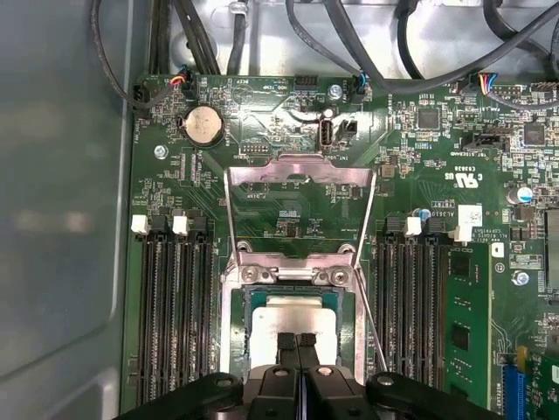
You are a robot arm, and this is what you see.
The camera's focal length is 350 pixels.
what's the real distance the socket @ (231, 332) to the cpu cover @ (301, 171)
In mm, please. 94mm
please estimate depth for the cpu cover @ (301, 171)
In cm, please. 14.6cm
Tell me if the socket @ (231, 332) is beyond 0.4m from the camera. No
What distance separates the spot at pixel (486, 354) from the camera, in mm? 149mm
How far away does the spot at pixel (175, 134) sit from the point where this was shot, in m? 0.190m
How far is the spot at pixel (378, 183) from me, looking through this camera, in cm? 18.7cm
